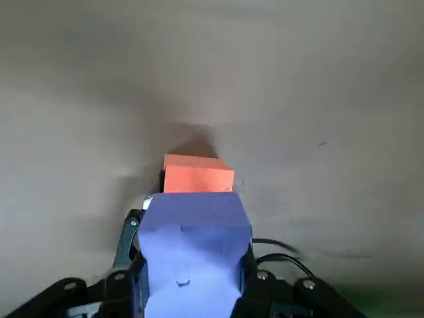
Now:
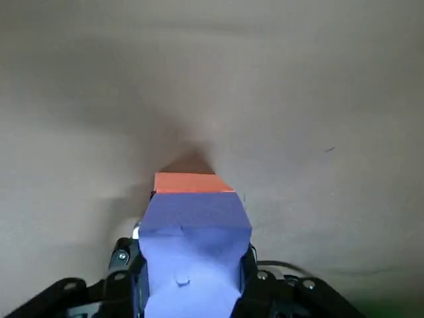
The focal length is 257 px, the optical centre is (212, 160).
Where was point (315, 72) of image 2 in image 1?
[312, 69]
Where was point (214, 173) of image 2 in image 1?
[217, 157]
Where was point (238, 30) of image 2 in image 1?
[244, 28]
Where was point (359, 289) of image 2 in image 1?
[344, 270]
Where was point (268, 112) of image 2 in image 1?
[268, 104]
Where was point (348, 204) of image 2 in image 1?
[338, 191]
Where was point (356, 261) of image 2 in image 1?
[342, 244]
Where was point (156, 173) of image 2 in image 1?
[165, 155]
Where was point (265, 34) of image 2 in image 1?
[269, 32]
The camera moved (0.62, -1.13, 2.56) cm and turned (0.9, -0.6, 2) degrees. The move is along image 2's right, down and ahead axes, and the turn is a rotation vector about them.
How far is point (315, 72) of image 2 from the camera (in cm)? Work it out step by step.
Same point in image 1: (312, 69)
Lens distortion: small
Corrected for the turn = (312, 69) rotated by (-0.9, 0.6, -2) degrees = (311, 70)
Disparity in x = 311 − 315 = -4 px, too small to triangulate
Depth ≈ 24.9 cm
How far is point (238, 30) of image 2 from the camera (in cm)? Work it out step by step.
Same point in image 1: (244, 28)
Lens distortion: small
Corrected for the turn = (244, 28) rotated by (-0.9, 0.6, -2) degrees = (242, 32)
Disparity in x = 242 − 238 = 4 px, too small to triangulate
Depth ≈ 23.0 cm
